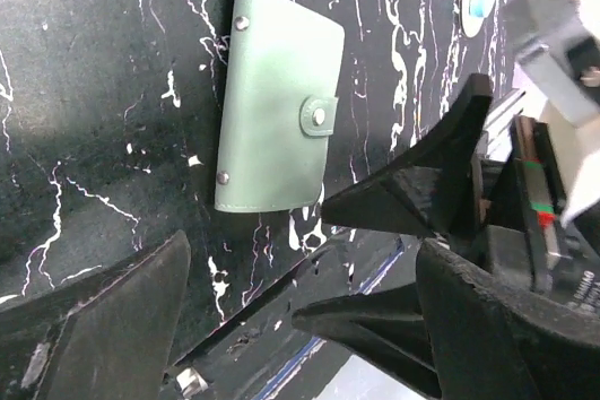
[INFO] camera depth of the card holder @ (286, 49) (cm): 22.0
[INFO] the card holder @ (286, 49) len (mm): 105
